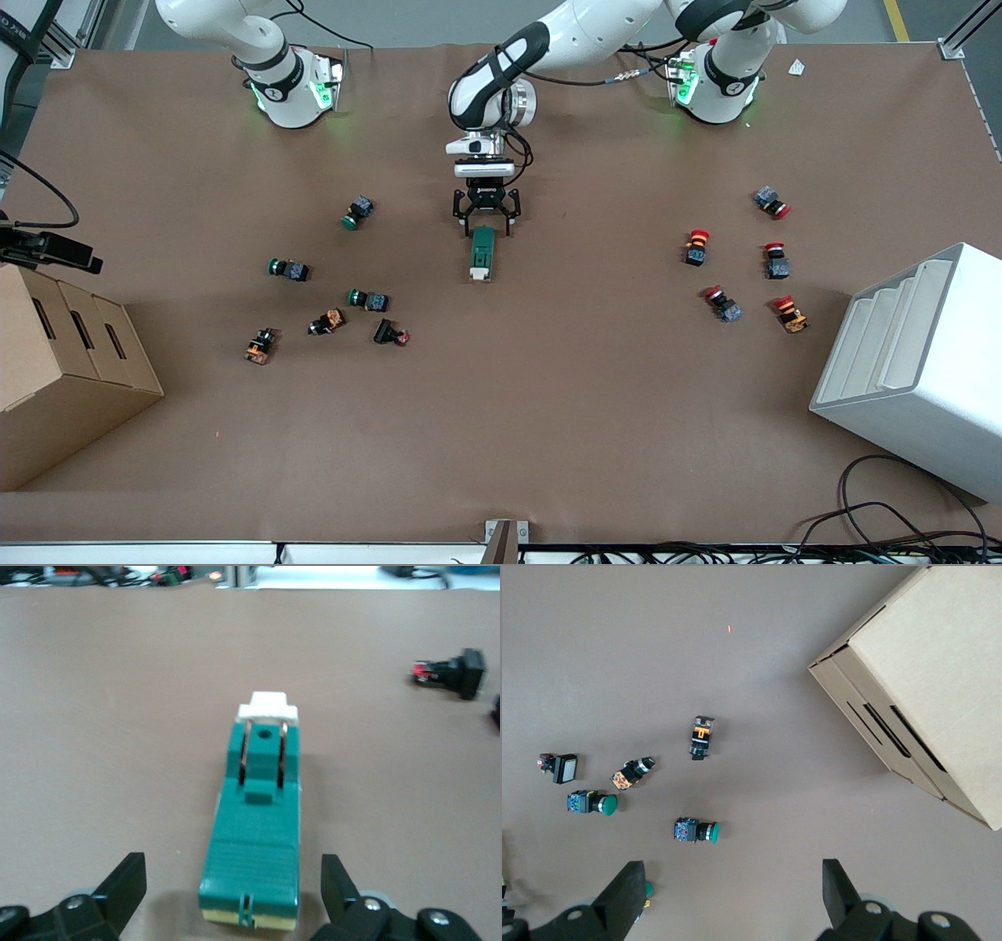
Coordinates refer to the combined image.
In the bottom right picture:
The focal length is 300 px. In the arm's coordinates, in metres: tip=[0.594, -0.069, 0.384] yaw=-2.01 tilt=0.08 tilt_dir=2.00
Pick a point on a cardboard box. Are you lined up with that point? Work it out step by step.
Cardboard box: at (924, 683)
Going straight down, the gripper lands at: (757, 749)
Gap right in the image ≈ 0.164 m
Gap up in the image ≈ 0.100 m
Image right, in the arm's axes = (cos(yaw), sin(yaw)) = (cos(-2.01), sin(-2.01)) = (-0.425, -0.905)
Image up, in the arm's axes = (-sin(yaw), cos(yaw)) = (0.905, -0.425)
Move = gap right × image right + gap up × image up = 0.164 × (-0.425, -0.905) + 0.100 × (0.905, -0.425) = (0.021, -0.191) m
Goal = tip + move = (0.594, -0.069) + (0.021, -0.191) = (0.615, -0.260) m
Length of the move = √(0.021² + (-0.191)²) = 0.192 m
Lined up (within 0.02 m)? 0.192 ≥ 0.02, so no
